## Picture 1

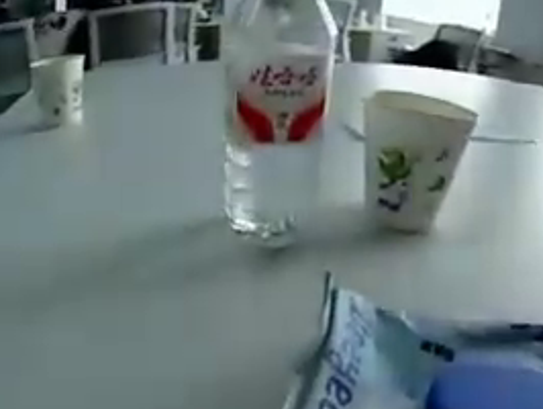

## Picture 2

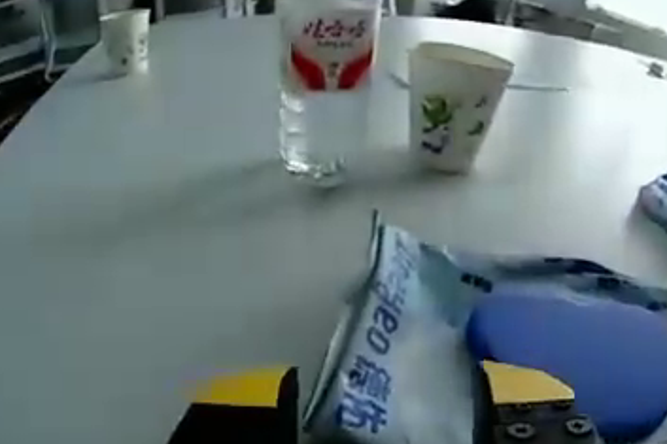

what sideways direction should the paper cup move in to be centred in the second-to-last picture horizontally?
left

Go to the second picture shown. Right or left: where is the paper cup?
right

